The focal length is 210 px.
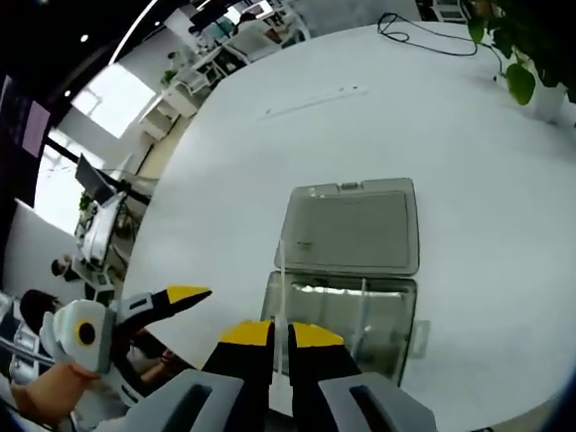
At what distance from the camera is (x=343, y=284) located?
9.05 inches

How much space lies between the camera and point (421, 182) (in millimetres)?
238

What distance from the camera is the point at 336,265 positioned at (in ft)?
0.72

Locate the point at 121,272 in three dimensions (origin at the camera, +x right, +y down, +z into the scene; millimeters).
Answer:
(-2398, 777, 2253)

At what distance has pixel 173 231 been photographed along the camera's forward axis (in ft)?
1.55

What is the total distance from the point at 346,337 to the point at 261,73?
34.06 inches

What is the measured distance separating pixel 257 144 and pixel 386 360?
45.4 centimetres

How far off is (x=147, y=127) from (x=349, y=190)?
5016mm

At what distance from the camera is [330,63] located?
1.622 ft

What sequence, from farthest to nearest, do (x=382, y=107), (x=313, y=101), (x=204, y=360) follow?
1. (x=313, y=101)
2. (x=382, y=107)
3. (x=204, y=360)

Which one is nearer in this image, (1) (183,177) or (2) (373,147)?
(2) (373,147)

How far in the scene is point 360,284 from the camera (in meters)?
0.22

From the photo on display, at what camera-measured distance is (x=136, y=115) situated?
3641 millimetres

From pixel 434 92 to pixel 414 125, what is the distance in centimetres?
12.1

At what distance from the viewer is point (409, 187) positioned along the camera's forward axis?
215mm

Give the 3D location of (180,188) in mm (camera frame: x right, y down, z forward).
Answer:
(-312, -85, 552)

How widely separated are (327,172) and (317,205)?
7.5cm

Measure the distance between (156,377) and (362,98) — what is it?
1088 mm

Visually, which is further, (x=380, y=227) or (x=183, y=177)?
(x=183, y=177)

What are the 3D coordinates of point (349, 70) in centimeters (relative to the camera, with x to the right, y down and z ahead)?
(16.0, -38.0, 43.3)

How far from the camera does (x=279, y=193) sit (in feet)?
1.14

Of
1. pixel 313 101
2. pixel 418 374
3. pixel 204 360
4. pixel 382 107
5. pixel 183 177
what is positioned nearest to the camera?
pixel 418 374
